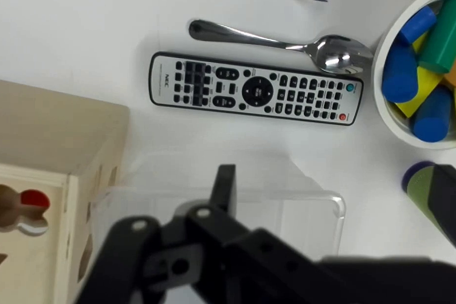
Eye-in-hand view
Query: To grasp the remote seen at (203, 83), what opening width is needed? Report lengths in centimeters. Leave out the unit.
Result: 4.8
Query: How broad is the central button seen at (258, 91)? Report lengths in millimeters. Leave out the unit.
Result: 30
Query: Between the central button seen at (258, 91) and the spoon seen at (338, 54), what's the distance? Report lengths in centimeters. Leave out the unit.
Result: 8.6
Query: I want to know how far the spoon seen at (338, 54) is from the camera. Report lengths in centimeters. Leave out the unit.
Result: 35.0
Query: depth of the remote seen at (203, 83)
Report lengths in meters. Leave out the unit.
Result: 0.338
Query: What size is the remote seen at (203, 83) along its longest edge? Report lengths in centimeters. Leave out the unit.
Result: 20.7
